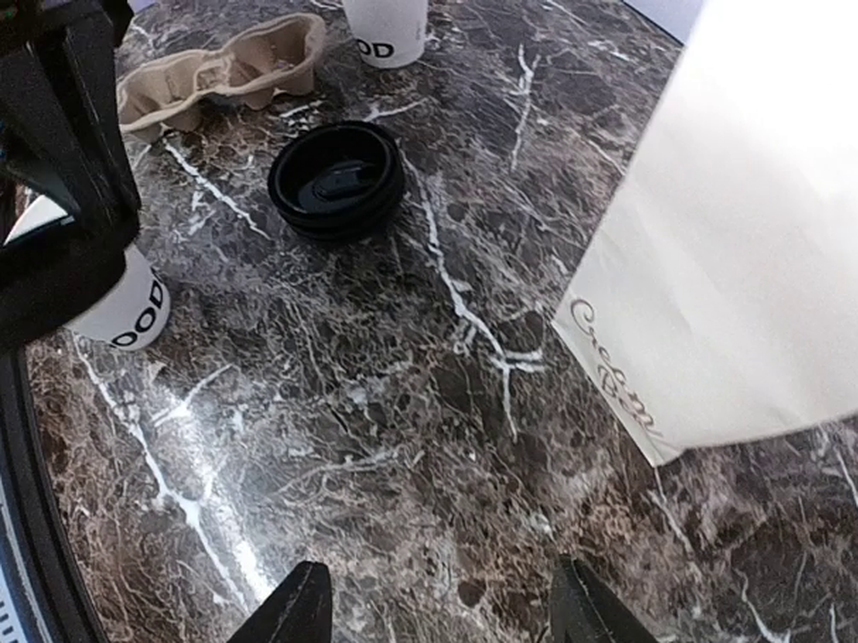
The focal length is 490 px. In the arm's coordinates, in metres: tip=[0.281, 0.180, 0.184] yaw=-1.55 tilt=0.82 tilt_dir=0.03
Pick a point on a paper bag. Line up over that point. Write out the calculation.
Paper bag: at (730, 311)
Going straight down, the gripper lands at: (444, 546)
Error right in the image ≈ 0.097 m
Error up in the image ≈ 0.075 m
Image right, in the arm's axes = (cos(yaw), sin(yaw)) = (cos(-1.55), sin(-1.55)) = (0.021, -1.000)
Image up, in the arm's axes = (-sin(yaw), cos(yaw)) = (1.000, 0.021)
Move = error right · image right + error up · image up = 0.097 · (0.021, -1.000) + 0.075 · (1.000, 0.021) = (0.077, -0.095) m
New position = tip + move = (0.281, 0.180) + (0.077, -0.095) = (0.358, 0.085) m
Distance to move = √(0.077² + (-0.095)²) = 0.122 m
Lined up before moving (within 0.02 m)? 0.122 ≥ 0.02, so no
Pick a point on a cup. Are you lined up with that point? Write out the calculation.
Cup: at (388, 27)
Going straight down, the gripper lands at: (444, 546)
Error right in the image ≈ -0.043 m
Error up in the image ≈ 0.386 m
Image right, in the arm's axes = (cos(yaw), sin(yaw)) = (cos(-1.55), sin(-1.55)) = (0.021, -1.000)
Image up, in the arm's axes = (-sin(yaw), cos(yaw)) = (1.000, 0.021)
Move = error right · image right + error up · image up = -0.043 · (0.021, -1.000) + 0.386 · (1.000, 0.021) = (0.385, 0.051) m
New position = tip + move = (0.281, 0.180) + (0.385, 0.051) = (0.666, 0.231) m
Distance to move = √(0.385² + 0.051²) = 0.388 m
Lined up (within 0.02 m)? 0.388 ≥ 0.02, so no
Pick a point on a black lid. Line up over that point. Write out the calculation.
Black lid: at (337, 180)
Going straight down, the gripper lands at: (444, 546)
Error right in the image ≈ -0.071 m
Error up in the image ≈ 0.232 m
Image right, in the arm's axes = (cos(yaw), sin(yaw)) = (cos(-1.55), sin(-1.55)) = (0.021, -1.000)
Image up, in the arm's axes = (-sin(yaw), cos(yaw)) = (1.000, 0.021)
Move = error right · image right + error up · image up = -0.071 · (0.021, -1.000) + 0.232 · (1.000, 0.021) = (0.231, 0.076) m
New position = tip + move = (0.281, 0.180) + (0.231, 0.076) = (0.512, 0.256) m
Distance to move = √(0.231² + 0.076²) = 0.243 m
Lined up before moving (within 0.02 m)? 0.243 ≥ 0.02, so no
